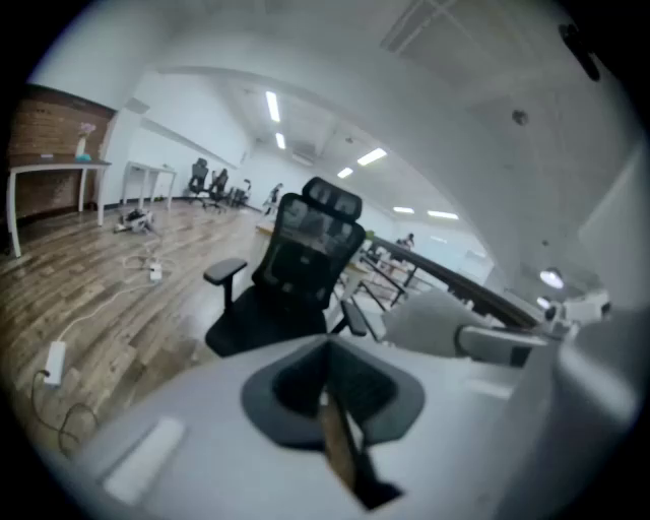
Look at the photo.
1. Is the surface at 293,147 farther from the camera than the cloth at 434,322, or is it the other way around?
the surface at 293,147
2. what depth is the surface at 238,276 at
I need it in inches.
61.0 inches
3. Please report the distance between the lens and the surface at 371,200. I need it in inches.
233.4 inches
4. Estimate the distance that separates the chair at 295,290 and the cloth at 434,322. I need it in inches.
30.5 inches
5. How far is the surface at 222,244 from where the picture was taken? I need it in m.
2.059 metres
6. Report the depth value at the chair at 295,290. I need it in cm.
84.8 centimetres
